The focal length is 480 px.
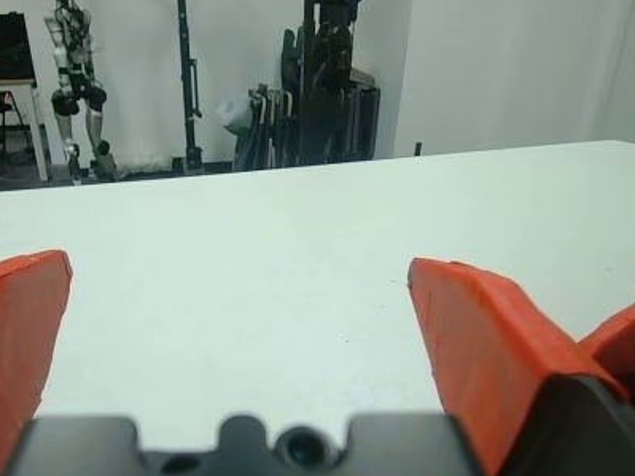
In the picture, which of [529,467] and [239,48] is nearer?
[529,467]

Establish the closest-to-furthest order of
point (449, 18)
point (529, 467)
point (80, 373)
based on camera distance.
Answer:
point (529, 467)
point (80, 373)
point (449, 18)

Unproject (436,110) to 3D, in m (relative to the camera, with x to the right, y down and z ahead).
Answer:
(0.570, -0.610, 2.589)

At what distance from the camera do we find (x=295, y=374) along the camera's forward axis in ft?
0.763

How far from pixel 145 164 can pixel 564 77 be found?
7.911 feet

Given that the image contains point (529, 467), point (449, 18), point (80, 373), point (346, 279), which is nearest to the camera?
point (529, 467)

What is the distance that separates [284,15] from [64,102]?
4.636 ft

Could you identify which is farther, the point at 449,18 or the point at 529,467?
the point at 449,18

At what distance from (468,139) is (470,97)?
19.6 cm

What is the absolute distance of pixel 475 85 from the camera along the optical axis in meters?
2.577

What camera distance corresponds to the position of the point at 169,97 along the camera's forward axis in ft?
10.263

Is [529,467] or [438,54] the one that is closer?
[529,467]

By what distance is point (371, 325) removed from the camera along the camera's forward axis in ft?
0.912

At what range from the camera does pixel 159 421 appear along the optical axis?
197 millimetres

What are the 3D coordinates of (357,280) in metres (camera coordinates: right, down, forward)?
(0.026, 0.029, 0.329)

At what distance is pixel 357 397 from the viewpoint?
21.8 cm

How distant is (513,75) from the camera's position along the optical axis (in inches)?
101.99

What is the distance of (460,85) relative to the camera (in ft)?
8.418

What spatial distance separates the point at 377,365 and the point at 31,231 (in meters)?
0.360

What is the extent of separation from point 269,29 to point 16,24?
1642 millimetres

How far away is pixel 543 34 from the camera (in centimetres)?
254.8

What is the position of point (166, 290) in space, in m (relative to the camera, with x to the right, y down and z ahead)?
(-0.102, 0.035, 0.314)

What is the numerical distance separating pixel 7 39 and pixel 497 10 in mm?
2890
